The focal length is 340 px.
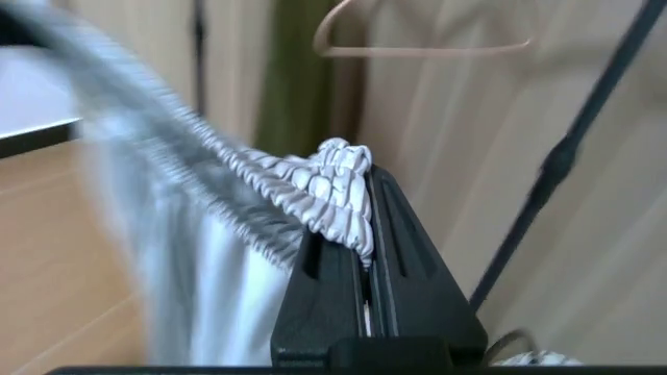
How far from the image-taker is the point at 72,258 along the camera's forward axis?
1129 millimetres

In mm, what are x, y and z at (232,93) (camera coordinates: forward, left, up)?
(905, 261, 256)

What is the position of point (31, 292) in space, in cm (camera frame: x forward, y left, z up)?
(101.6, 91.2, -31.8)

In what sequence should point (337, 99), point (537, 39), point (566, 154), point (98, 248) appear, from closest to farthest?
point (566, 154), point (537, 39), point (337, 99), point (98, 248)

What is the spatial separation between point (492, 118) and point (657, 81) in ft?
0.844

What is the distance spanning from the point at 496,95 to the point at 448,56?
123 millimetres

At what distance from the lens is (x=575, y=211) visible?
0.724m

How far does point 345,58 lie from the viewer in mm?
775

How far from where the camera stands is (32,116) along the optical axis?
149.1 cm

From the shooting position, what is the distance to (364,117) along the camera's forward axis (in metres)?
0.825

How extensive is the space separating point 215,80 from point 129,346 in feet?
2.572

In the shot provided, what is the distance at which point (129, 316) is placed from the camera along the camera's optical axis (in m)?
0.988

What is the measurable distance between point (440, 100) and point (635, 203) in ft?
1.446

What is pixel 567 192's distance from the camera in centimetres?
70.8

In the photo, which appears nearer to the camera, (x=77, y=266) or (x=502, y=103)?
(x=502, y=103)

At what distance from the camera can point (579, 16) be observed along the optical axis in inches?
21.79

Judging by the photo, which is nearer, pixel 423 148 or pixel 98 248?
pixel 423 148

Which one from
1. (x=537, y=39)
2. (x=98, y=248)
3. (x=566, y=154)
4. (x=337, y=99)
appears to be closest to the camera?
(x=566, y=154)

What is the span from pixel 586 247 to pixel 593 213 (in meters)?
0.092

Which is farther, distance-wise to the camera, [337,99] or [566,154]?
[337,99]

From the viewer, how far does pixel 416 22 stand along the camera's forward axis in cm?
66.8

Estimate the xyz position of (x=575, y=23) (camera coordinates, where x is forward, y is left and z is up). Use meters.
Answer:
(0.561, -0.416, 0.280)

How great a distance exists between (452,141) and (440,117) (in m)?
0.062
